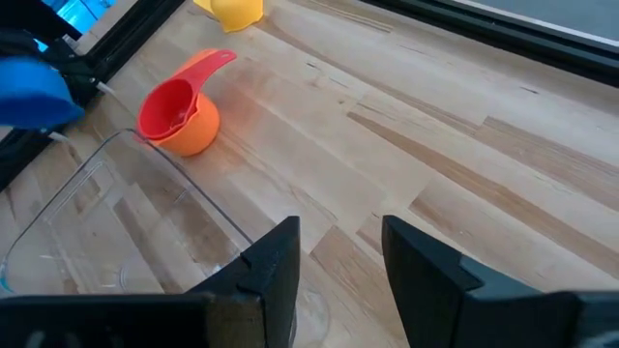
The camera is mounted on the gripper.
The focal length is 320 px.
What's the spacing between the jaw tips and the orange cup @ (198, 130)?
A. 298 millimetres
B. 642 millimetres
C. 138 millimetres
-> A
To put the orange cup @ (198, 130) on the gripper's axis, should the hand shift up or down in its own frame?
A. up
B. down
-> B
